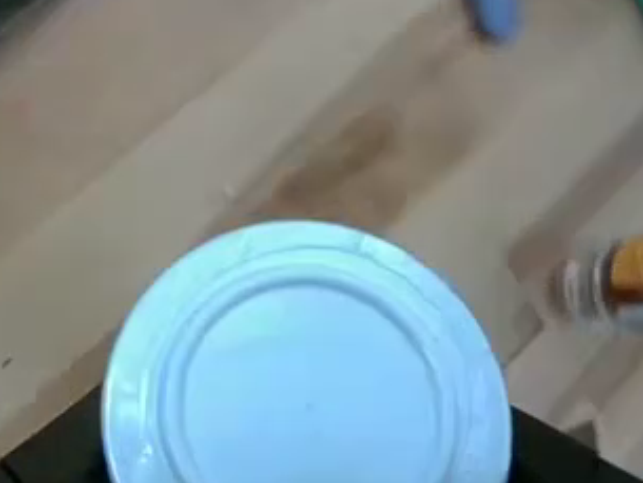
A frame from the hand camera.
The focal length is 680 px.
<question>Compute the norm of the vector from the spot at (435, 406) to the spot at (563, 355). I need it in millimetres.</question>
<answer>~280 mm</answer>
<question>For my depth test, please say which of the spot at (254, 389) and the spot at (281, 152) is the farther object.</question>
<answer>The spot at (281, 152)</answer>
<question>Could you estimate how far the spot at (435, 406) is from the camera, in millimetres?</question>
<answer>~75 mm</answer>
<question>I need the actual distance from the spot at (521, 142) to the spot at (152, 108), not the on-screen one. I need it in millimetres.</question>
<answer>~164 mm</answer>
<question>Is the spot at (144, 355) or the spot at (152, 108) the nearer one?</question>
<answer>The spot at (144, 355)</answer>
